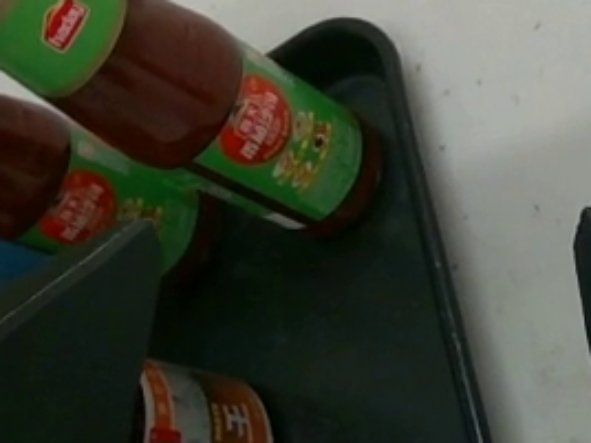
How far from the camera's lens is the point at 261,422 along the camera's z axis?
32.3 centimetres

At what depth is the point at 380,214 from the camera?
332 mm

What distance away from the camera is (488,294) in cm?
29.1

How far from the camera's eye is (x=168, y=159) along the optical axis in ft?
0.925

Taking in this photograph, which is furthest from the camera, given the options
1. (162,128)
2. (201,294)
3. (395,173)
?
(201,294)

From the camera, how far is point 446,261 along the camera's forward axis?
28.0cm

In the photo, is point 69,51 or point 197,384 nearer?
point 69,51

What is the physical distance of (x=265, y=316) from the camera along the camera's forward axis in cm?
35.6

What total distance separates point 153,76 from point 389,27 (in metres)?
0.135

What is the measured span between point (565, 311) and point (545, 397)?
2.7cm

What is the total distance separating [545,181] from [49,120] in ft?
0.597

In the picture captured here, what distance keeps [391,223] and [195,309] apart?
0.103 meters

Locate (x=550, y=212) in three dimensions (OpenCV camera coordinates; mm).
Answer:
(85, -3, 285)

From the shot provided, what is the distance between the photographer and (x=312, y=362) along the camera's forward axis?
333mm

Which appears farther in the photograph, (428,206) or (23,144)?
(23,144)

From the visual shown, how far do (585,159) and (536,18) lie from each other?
63 millimetres

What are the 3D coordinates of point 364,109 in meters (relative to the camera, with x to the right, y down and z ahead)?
(0.029, -0.046, 0.352)

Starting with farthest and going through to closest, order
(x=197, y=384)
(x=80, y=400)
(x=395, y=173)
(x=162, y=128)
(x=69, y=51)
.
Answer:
(x=395, y=173) > (x=197, y=384) > (x=162, y=128) > (x=69, y=51) > (x=80, y=400)

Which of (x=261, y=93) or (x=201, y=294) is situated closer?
(x=261, y=93)

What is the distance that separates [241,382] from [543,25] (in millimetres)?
180

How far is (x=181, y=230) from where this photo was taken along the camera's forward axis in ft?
1.211

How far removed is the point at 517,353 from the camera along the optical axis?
278 millimetres

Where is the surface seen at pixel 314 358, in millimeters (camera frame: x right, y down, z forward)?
(8, 50, 333)
